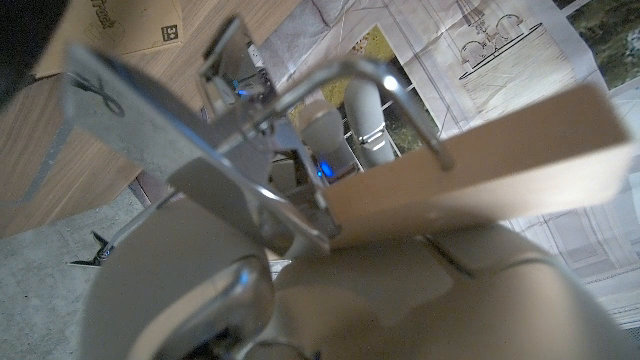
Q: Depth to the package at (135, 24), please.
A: 22.0 cm.
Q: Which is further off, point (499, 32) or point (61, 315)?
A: Point (61, 315).
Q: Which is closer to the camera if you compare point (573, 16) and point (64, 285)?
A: Point (573, 16).
